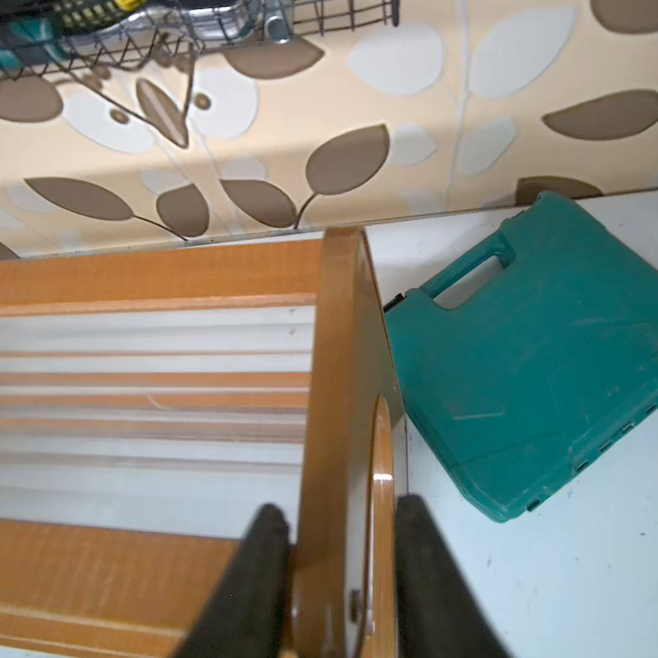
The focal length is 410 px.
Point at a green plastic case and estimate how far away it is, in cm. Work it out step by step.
Location: (549, 348)
Edge pixels: (423, 437), (643, 259)
Apparent size = sqrt((643 - 423)**2 + (437 - 259)**2) = 283 px
Real size ~ 24.0 cm
Distance = focal length * real size / apparent size = 410 * 24.0 / 283 = 34.8 cm
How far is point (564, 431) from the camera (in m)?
0.310
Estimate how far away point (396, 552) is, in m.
0.085
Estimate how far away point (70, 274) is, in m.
0.155
